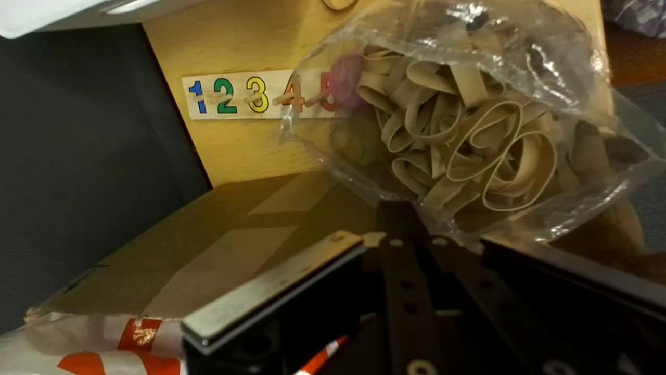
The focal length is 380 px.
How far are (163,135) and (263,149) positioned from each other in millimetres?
143

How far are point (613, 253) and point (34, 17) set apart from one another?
0.490 meters

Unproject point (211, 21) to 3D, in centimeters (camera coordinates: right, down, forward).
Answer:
(-14.0, -19.4, 44.2)

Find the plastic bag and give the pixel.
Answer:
(541,52)

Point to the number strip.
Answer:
[241,88]

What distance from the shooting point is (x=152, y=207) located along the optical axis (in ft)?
1.605

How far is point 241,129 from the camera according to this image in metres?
0.482

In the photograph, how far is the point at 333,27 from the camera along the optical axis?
393mm

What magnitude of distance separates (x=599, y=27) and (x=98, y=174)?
1.682 feet

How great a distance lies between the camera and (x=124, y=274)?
297mm

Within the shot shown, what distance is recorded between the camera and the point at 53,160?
0.391 meters

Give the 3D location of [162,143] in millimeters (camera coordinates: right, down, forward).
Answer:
(-228, -60, 513)

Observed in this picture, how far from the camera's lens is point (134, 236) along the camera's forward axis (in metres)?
0.462

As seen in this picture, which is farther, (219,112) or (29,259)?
(219,112)

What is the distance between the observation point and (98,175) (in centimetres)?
43.1

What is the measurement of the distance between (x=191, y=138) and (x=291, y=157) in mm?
151

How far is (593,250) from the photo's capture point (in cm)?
25.9

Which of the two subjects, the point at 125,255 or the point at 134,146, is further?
the point at 134,146

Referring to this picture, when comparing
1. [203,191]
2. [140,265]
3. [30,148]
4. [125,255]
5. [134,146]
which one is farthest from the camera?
[203,191]
